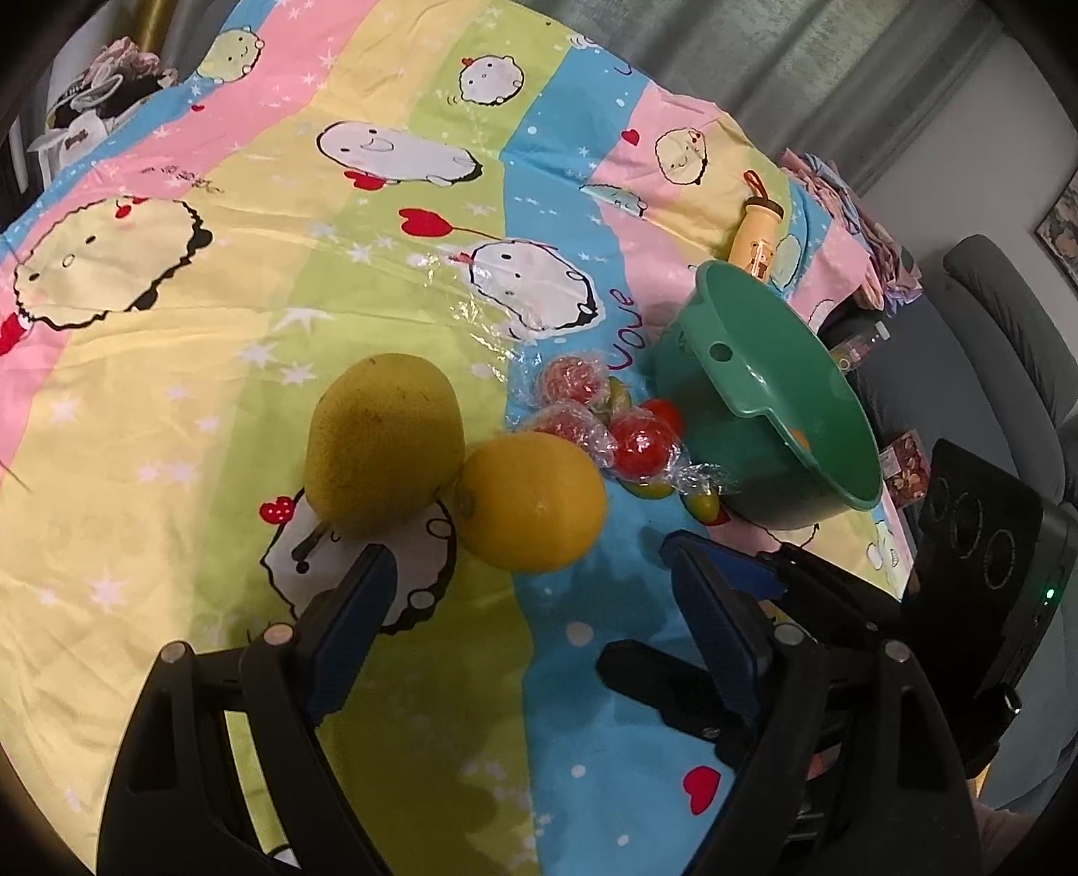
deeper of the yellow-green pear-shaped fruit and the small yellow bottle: The small yellow bottle
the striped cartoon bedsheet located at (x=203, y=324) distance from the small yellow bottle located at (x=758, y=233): 64 centimetres
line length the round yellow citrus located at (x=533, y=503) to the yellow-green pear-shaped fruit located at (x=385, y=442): 5 centimetres
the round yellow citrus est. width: 6 centimetres
